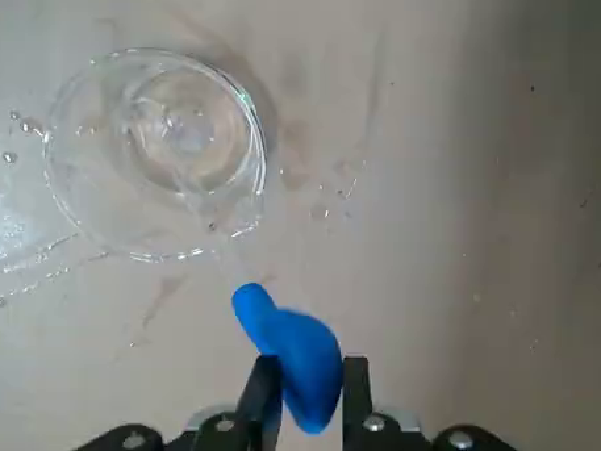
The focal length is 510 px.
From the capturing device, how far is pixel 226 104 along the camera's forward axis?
331 millimetres

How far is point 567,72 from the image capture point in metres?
0.34

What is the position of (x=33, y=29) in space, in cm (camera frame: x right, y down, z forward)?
(-15.9, -11.8, 31.1)

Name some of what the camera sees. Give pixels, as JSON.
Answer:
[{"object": "long thin clear pipette", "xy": [289, 353]}]

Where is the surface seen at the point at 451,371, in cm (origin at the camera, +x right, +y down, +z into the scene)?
(12.2, 11.8, 40.7)

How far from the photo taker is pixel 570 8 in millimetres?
332

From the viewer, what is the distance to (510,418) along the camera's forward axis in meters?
0.43

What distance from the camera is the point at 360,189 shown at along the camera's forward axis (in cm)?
35.7

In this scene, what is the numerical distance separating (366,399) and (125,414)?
32.1 centimetres

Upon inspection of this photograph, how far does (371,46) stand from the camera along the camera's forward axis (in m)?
0.33

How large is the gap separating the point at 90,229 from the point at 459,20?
0.28 metres

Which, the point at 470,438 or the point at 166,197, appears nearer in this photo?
the point at 470,438

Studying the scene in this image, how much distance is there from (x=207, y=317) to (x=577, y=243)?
28.9 centimetres

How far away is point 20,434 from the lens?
0.39 m

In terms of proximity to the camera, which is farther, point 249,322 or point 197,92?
point 197,92

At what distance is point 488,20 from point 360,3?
8.9cm

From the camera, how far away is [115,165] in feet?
1.11

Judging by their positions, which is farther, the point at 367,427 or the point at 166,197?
the point at 166,197
